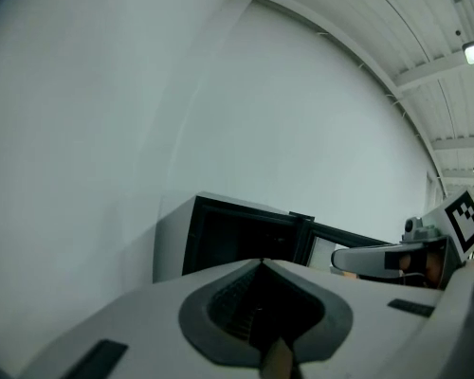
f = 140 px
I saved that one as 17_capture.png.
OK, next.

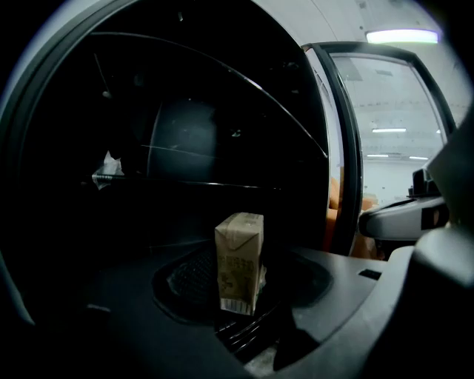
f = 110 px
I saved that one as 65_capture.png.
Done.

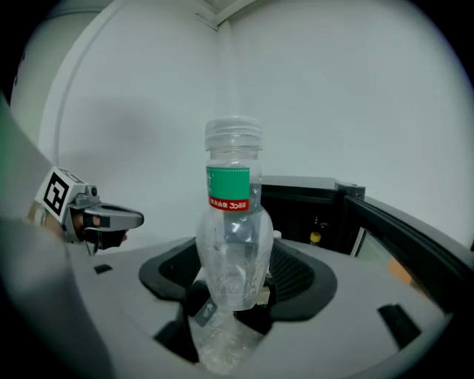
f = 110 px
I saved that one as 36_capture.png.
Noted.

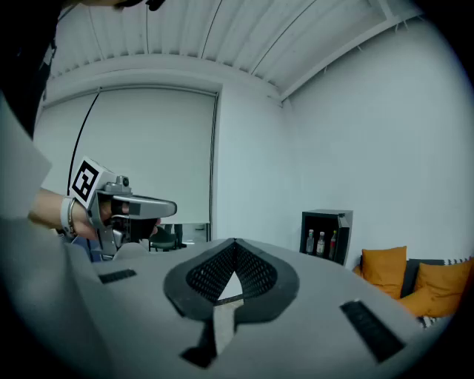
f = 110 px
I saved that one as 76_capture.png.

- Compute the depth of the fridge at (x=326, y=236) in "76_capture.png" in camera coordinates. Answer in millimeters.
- 776 mm.
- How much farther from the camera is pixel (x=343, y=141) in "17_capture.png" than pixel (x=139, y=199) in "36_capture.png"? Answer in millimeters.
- 473 mm.
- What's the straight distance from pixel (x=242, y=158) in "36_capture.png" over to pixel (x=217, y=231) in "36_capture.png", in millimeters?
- 49 mm.
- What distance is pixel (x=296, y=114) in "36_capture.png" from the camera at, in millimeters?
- 486 mm.
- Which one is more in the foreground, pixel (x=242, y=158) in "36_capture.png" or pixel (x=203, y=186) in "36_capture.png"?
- Pixel (x=242, y=158) in "36_capture.png".
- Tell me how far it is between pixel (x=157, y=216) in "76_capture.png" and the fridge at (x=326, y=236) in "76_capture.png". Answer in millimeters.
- 1176 mm.
